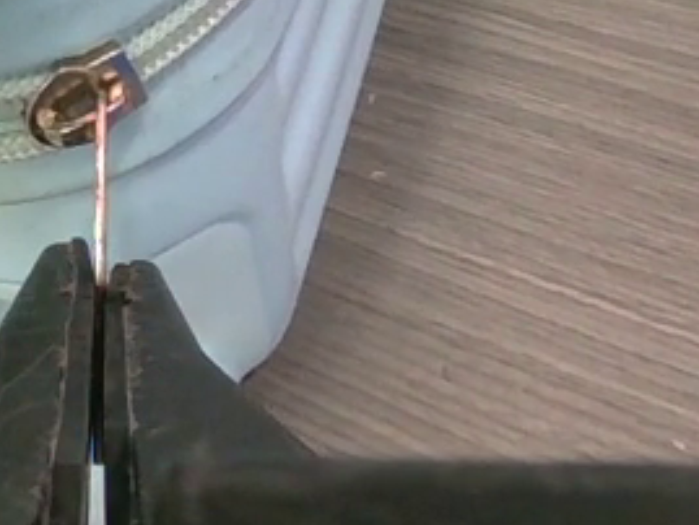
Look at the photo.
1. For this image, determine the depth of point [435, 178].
Roughly 27.4 centimetres from the viewpoint.
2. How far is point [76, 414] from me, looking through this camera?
Its depth is about 9.3 centimetres.
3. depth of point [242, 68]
The depth is 17.1 centimetres.
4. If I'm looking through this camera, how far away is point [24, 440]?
Close to 8.4 centimetres.
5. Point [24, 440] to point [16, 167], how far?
8.3 centimetres
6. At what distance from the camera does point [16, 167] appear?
It's about 15.9 centimetres away.
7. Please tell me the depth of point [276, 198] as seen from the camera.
It's 20.8 centimetres away.
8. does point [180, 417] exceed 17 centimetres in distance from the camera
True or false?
false
